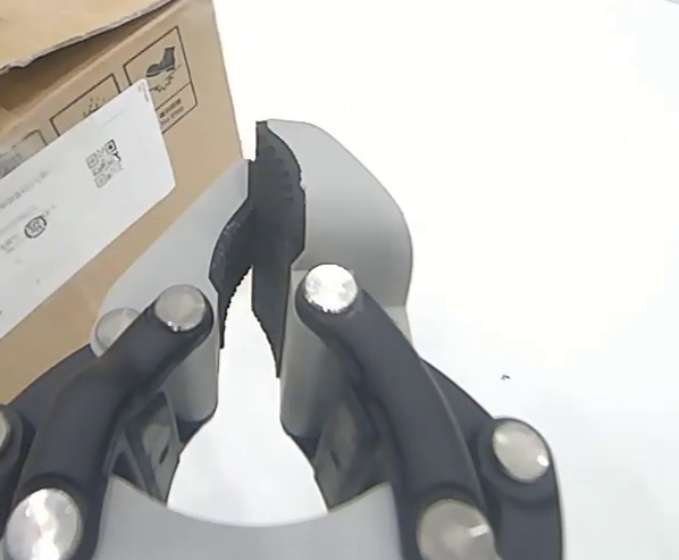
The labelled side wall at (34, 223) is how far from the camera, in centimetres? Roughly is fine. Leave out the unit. 21
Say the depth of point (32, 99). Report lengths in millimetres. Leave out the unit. 184
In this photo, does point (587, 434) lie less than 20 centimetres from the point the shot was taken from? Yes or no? No.
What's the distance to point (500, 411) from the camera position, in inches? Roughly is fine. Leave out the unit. 12
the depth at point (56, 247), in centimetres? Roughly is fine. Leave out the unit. 23
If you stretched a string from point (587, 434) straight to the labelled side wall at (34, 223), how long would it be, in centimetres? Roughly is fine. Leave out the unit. 28
